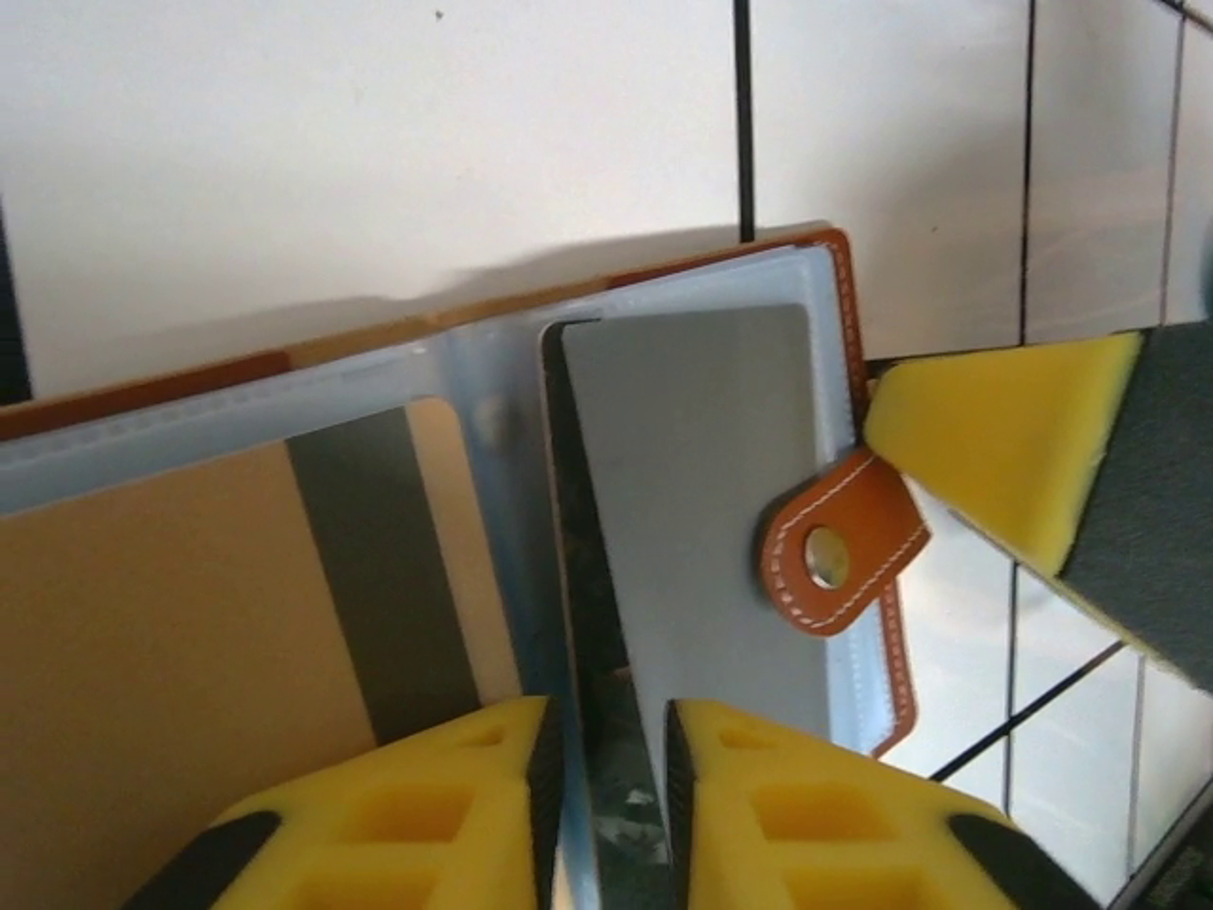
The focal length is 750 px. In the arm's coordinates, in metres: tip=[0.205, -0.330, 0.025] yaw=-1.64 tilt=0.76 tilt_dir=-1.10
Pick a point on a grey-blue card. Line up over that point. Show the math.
Grey-blue card: pixel (702, 493)
Where the gripper would land: (578, 712)
Error right in the picture: about 0.022 m
Error up in the picture: about 0.028 m
Picture right, in the arm's axes = (cos(yaw), sin(yaw)) = (cos(-1.64), sin(-1.64)) = (-0.069, -0.998)
Picture up, in the arm's axes = (-sin(yaw), cos(yaw)) = (0.998, -0.069)
Move = error right * picture right + error up * picture up = 0.022 * (-0.069, -0.998) + 0.028 * (0.998, -0.069) = (0.026, -0.024) m
New position = tip + move = (0.205, -0.330) + (0.026, -0.024) = (0.231, -0.354) m
Length of the move = sqrt(0.026^2 + (-0.024)^2) = 0.035 m
Lined up before moving (within 0.02 m)? 0.035 >= 0.02, so no
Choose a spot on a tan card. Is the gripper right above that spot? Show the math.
Tan card: pixel (171, 645)
Where the gripper would land: (578, 712)
Error right in the picture: about -0.046 m
Error up in the picture: about 0.020 m
Picture right, in the arm's axes = (cos(yaw), sin(yaw)) = (cos(-1.64), sin(-1.64)) = (-0.069, -0.998)
Picture up, in the arm's axes = (-sin(yaw), cos(yaw)) = (0.998, -0.069)
Move = error right * picture right + error up * picture up = -0.046 * (-0.069, -0.998) + 0.020 * (0.998, -0.069) = (0.023, 0.045) m
New position = tip + move = (0.205, -0.330) + (0.023, 0.045) = (0.228, -0.285) m
Length of the move = sqrt(0.023^2 + 0.045^2) = 0.051 m
Lined up (within 0.02 m)? 0.051 >= 0.02, so no
